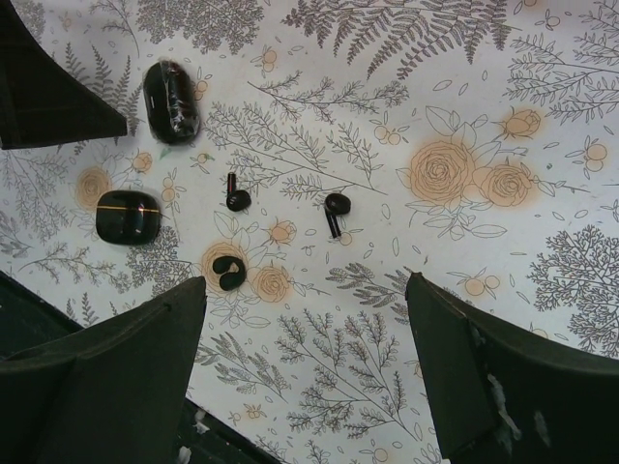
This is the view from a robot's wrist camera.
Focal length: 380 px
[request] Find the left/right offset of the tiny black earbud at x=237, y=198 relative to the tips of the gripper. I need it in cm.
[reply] 5 centimetres to the left
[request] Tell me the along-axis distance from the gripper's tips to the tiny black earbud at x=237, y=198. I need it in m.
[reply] about 0.12 metres
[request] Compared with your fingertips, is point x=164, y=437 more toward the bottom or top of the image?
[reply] bottom
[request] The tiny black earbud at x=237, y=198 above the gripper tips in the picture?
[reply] yes
